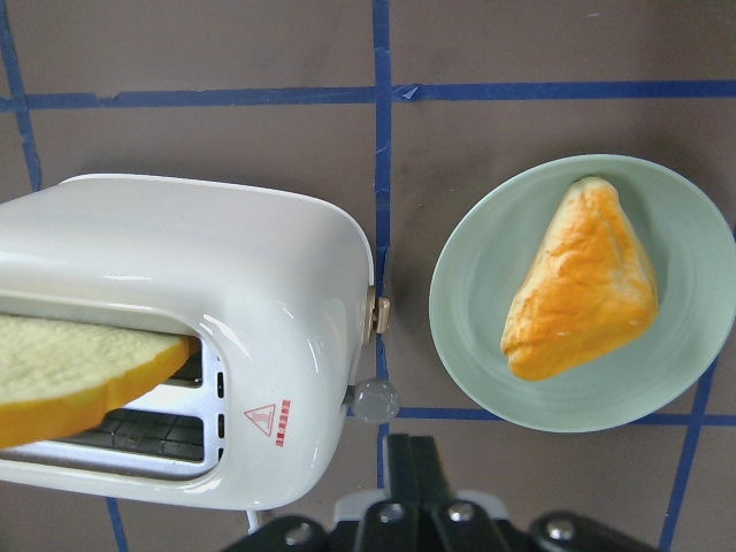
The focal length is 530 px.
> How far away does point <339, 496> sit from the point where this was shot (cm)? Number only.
45.1
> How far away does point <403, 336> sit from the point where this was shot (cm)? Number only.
39.2
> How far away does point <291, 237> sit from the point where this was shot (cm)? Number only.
27.4
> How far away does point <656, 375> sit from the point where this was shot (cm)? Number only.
37.1
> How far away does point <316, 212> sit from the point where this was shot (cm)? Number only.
32.4
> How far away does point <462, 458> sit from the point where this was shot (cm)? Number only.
42.6
